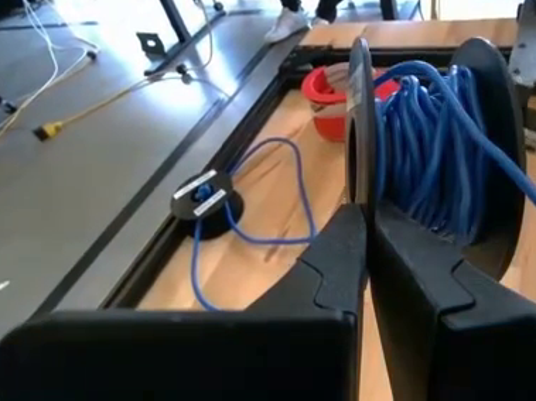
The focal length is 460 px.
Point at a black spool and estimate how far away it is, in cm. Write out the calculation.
Location: (191, 208)
Endpoints: (191, 178), (219, 235)
Size in the image = sqrt((219 - 191)**2 + (235 - 178)**2) = 64 px
True size ~ 6.9 cm
Distance = focal length * true size / size in the image = 460 * 6.9 / 64 = 49.6 cm
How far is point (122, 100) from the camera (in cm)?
278.9
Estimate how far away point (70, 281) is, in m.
1.704
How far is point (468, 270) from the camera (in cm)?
7.1
